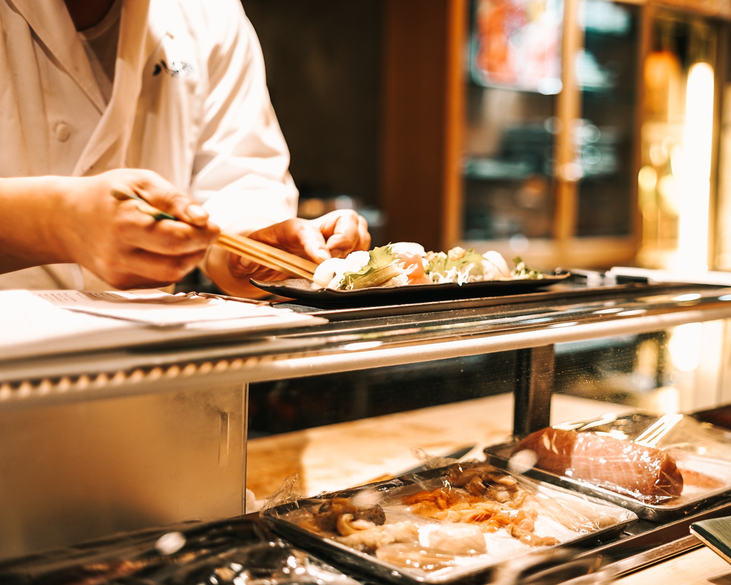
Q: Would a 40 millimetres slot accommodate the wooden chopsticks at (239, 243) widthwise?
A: yes
